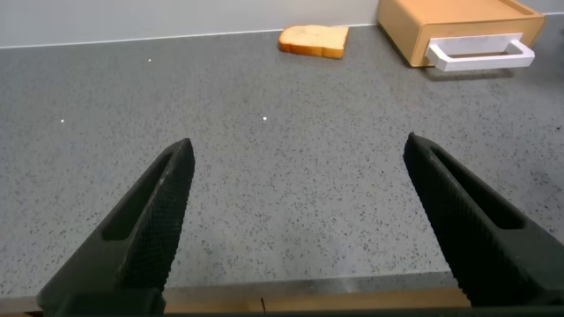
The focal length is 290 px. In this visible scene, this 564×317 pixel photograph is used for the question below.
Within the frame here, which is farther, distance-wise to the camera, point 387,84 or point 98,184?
point 387,84

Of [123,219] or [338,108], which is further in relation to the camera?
[338,108]

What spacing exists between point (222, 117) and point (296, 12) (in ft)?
1.118

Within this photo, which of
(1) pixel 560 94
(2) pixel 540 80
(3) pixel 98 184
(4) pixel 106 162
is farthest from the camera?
(2) pixel 540 80

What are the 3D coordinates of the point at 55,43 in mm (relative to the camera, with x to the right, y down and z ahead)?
(-497, -256, 632)

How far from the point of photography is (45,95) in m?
0.491

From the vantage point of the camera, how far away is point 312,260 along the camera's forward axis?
0.267 metres

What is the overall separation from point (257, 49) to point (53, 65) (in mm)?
413

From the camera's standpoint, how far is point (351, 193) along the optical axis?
31.8cm

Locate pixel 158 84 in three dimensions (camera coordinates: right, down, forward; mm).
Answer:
(-209, -130, 501)

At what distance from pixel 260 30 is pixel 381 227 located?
1.701 ft

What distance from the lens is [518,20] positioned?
0.442 m

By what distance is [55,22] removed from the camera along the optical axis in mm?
601

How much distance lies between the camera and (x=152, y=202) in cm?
8.2

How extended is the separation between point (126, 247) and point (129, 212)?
1.4cm

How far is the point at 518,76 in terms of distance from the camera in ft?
1.535

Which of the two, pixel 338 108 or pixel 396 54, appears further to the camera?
pixel 396 54

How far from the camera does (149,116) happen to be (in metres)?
0.435

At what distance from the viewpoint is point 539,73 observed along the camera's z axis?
0.471 m

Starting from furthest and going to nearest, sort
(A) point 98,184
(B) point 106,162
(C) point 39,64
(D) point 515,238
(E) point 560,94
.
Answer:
1. (C) point 39,64
2. (E) point 560,94
3. (B) point 106,162
4. (A) point 98,184
5. (D) point 515,238

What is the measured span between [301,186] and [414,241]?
12.8 cm

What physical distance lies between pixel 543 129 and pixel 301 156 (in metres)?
0.326

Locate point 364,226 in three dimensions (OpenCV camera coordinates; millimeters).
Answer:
(89, 70, 288)
